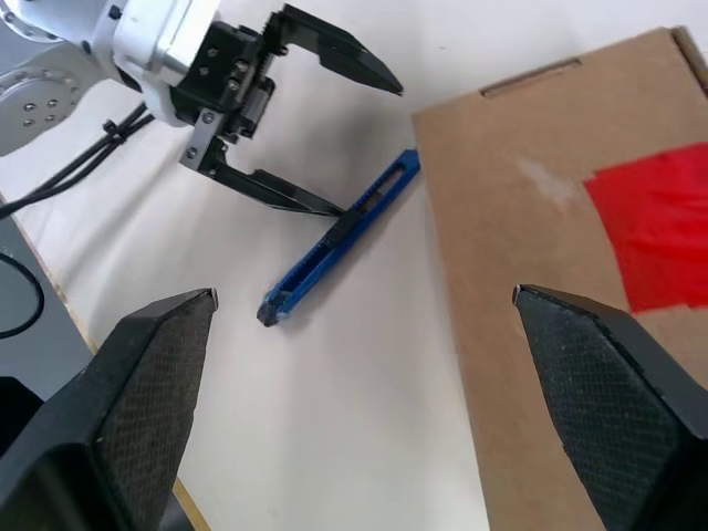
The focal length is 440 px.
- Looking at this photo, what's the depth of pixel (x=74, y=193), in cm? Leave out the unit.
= 33.6
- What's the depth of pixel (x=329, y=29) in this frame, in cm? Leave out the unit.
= 22.1
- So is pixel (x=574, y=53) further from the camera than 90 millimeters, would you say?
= yep
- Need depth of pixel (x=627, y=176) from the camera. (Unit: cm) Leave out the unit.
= 13.1
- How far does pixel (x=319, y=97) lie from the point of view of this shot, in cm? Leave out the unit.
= 27.4
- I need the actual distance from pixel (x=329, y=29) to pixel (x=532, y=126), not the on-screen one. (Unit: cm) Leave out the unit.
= 12.5
